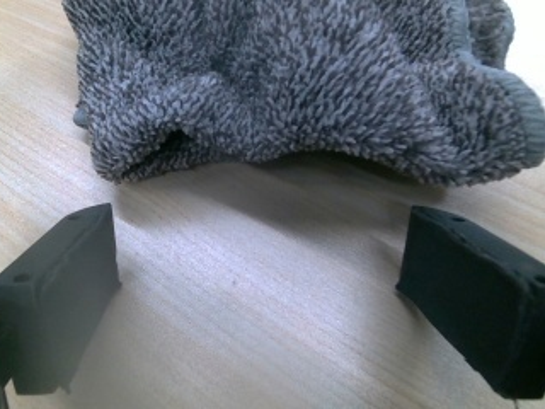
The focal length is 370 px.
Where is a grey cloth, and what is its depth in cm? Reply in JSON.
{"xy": [309, 84], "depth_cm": 8.8}
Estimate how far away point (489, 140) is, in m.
0.089
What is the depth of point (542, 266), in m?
0.064
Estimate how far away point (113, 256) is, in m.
0.096
